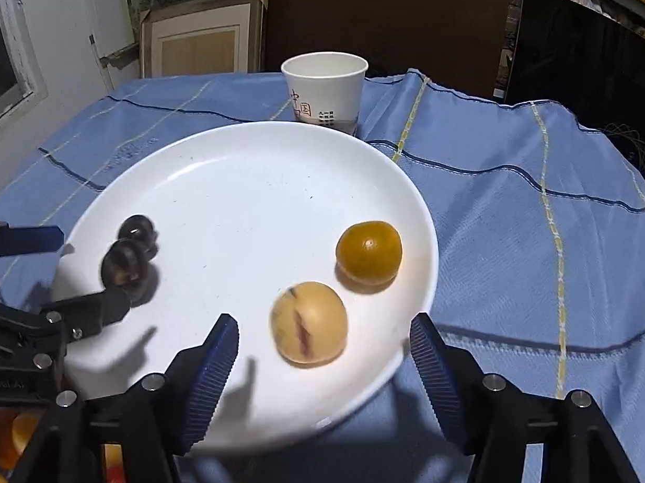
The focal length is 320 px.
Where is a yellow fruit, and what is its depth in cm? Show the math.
Location: (368, 251)
Edge pixels: (336, 257), (401, 251)
Span in pixels = √((401 − 336)² + (257 − 251)²) = 65 px
Real span ≈ 3.6 cm
Distance = focal length × real span ÷ span in pixels = 320 × 3.6 ÷ 65 = 17.7 cm
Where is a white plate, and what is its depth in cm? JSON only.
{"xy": [249, 207], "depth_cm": 23.8}
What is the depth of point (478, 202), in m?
0.233
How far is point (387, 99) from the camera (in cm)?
34.7
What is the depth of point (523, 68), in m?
0.752
